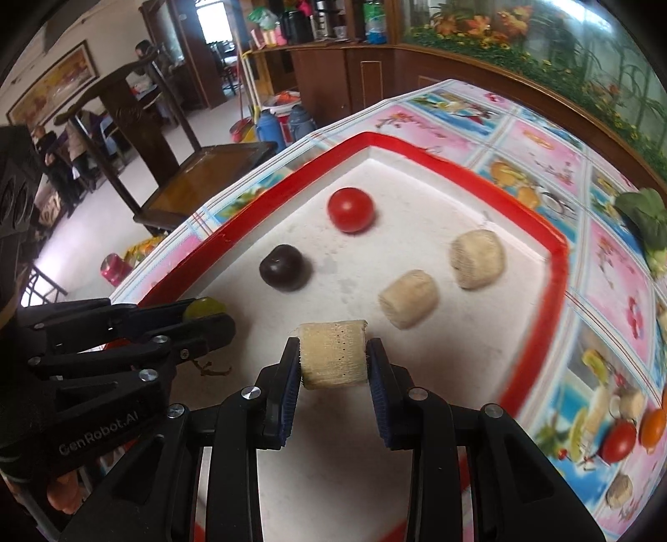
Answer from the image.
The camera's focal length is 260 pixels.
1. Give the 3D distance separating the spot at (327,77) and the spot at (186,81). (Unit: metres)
2.747 m.
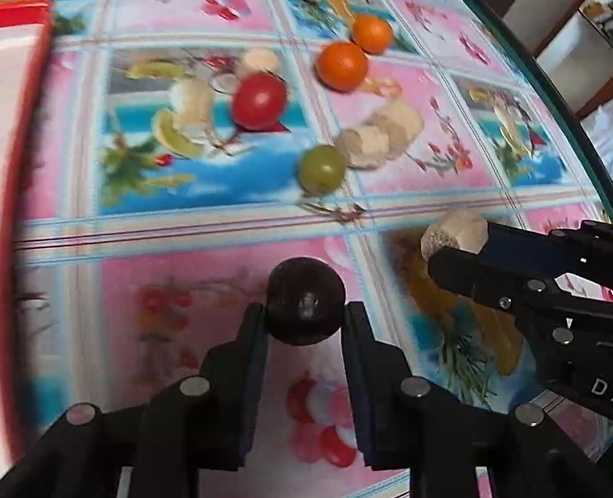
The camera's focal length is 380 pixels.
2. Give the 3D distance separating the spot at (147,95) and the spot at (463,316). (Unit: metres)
0.220 m.
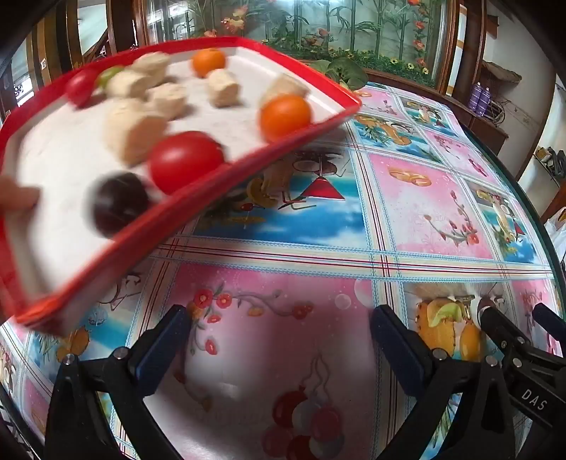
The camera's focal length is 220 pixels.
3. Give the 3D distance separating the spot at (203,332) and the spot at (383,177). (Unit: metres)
0.193 m.
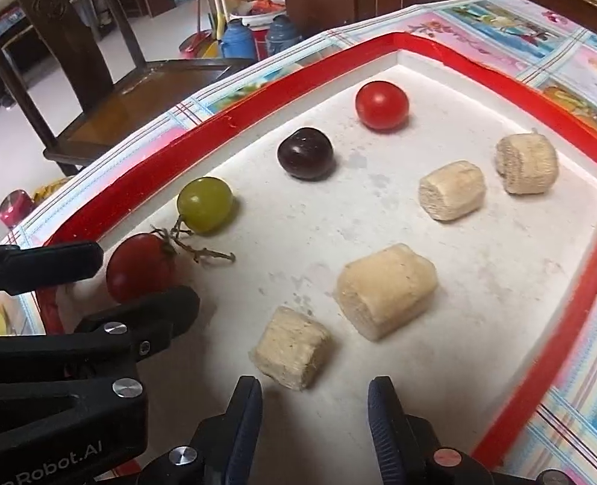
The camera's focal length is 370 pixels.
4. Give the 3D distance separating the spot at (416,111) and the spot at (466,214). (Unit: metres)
0.090 m.
